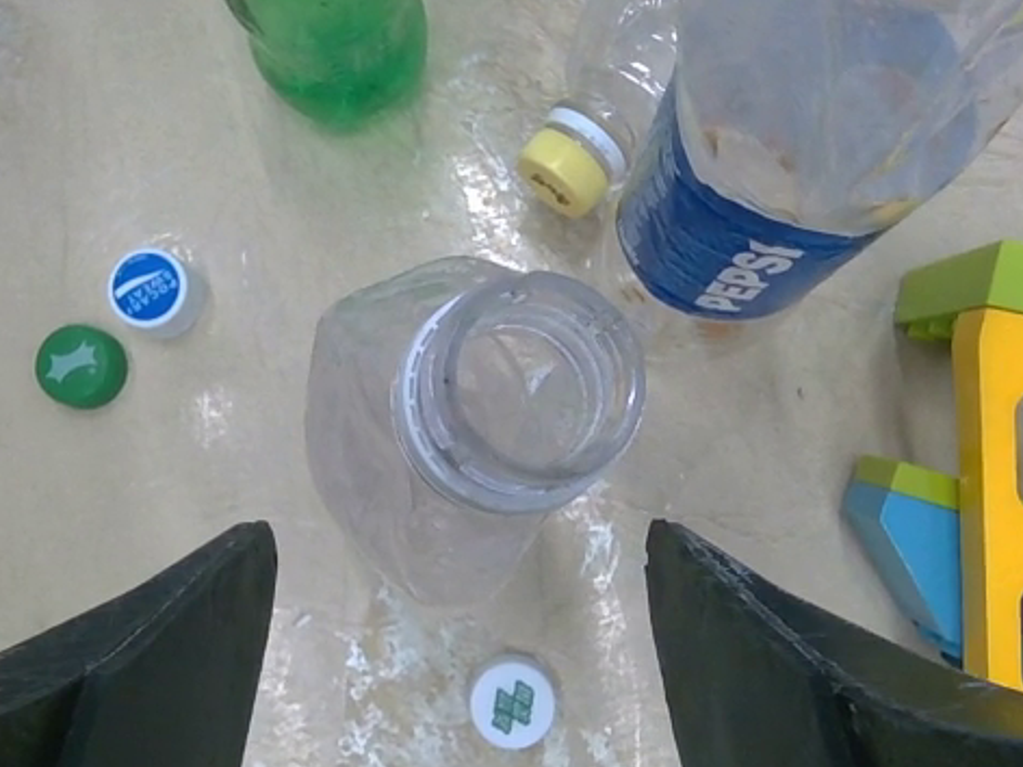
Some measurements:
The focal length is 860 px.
Input: Say the green cap @ (x=81, y=362) is blown rightward. Does it drift toward the middle or the edge of the image?
Output: the middle
Input: If you stood where the camera is, facing the same way, which way, right or left, would you turn your head to look straight at the white bottle cap @ (x=157, y=295)?
Output: left
